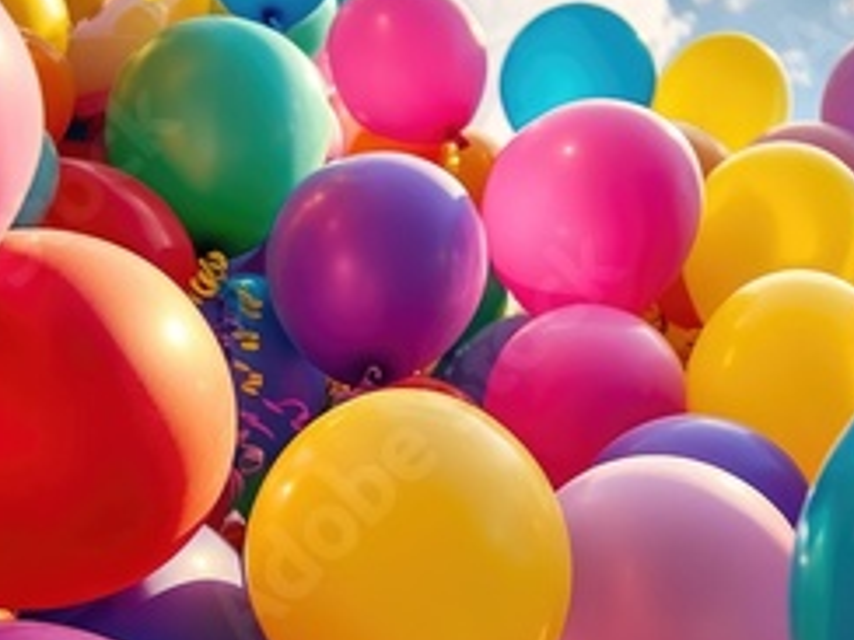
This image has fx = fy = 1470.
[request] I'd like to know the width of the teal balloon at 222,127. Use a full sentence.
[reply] The real-world width of the teal balloon at 222,127 is close to 10 inches.
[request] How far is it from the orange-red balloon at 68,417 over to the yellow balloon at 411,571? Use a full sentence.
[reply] The direct distance between the orange-red balloon at 68,417 and the yellow balloon at 411,571 works out to 11 inches.
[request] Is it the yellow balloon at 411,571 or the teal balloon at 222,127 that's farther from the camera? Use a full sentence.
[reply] Of the yellow balloon at 411,571 and the teal balloon at 222,127, the one with the larger depth is the teal balloon.
